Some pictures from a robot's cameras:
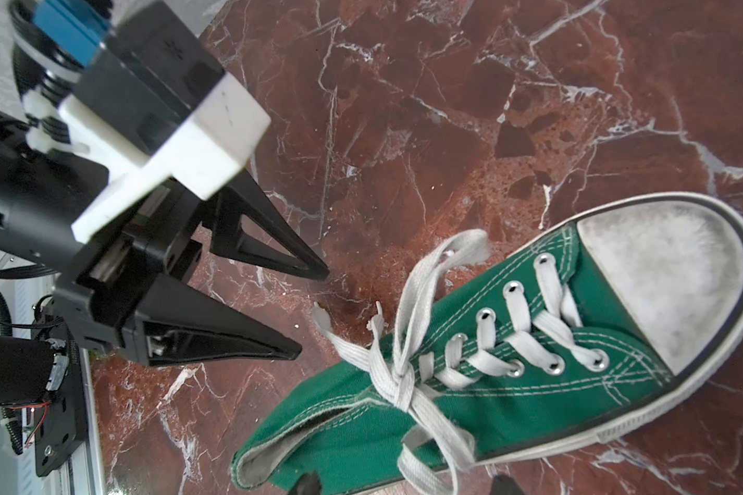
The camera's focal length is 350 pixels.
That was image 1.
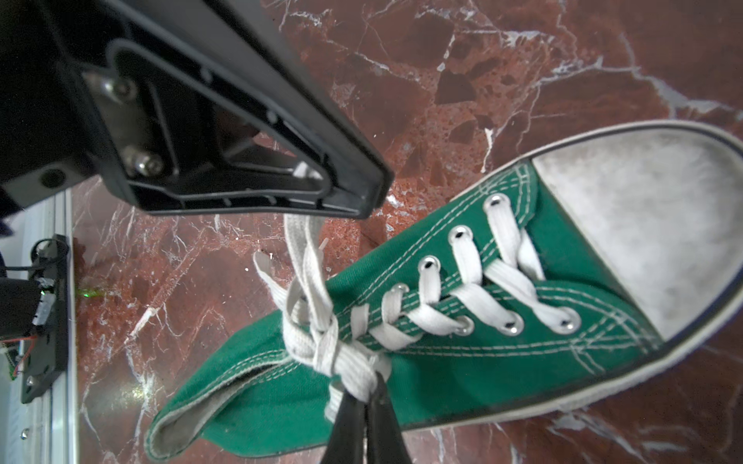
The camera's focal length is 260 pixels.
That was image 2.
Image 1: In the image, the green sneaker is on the right.
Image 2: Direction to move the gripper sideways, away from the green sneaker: left.
